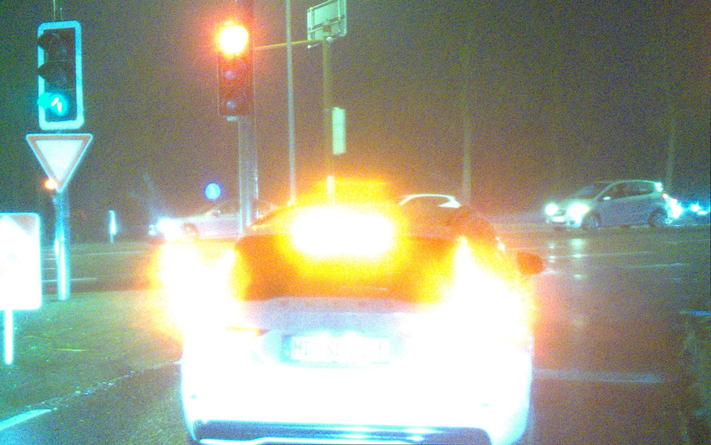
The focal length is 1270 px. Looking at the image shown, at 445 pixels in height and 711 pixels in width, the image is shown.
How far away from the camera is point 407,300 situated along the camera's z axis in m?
6.27

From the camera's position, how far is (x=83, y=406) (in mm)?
9078

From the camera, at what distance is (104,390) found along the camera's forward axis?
9798 millimetres

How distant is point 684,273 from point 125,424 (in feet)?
48.2

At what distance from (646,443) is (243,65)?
3067cm

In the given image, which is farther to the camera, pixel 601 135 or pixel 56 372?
pixel 601 135

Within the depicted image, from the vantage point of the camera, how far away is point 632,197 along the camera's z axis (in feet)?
127

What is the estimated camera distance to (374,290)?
20.6 feet

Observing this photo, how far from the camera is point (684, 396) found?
377 inches

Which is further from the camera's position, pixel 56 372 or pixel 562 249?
pixel 562 249

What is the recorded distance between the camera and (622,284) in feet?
63.5

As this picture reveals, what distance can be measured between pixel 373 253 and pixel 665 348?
23.6 feet

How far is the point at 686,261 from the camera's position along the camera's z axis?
78.4ft

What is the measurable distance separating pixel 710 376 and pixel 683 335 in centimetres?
299

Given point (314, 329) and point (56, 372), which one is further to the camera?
point (56, 372)

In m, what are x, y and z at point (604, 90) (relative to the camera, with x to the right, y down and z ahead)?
(12.85, -6.46, 64.76)

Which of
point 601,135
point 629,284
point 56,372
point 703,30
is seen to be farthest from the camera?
point 601,135

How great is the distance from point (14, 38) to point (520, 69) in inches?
994

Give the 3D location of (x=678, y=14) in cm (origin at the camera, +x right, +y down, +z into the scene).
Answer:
(1455, -901, 5673)

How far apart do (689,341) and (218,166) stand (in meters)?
39.7

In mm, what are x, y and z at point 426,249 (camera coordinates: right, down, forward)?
(355, 150, 6113)

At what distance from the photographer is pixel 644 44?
5682cm

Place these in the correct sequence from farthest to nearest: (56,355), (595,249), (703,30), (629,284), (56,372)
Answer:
(703,30), (595,249), (629,284), (56,355), (56,372)
